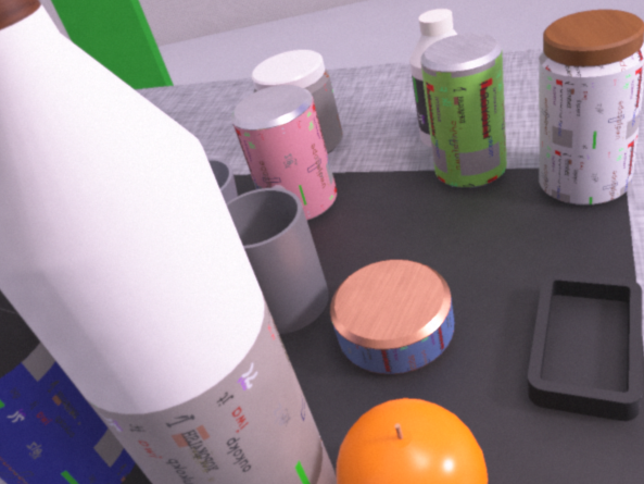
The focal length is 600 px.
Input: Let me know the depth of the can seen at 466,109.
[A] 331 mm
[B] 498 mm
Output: B
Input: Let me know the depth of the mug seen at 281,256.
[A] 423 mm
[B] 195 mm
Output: A
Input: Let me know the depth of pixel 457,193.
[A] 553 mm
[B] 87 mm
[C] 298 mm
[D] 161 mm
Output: A
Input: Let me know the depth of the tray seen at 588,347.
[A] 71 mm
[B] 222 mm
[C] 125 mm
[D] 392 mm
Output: D
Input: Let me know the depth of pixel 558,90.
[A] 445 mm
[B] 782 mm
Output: A
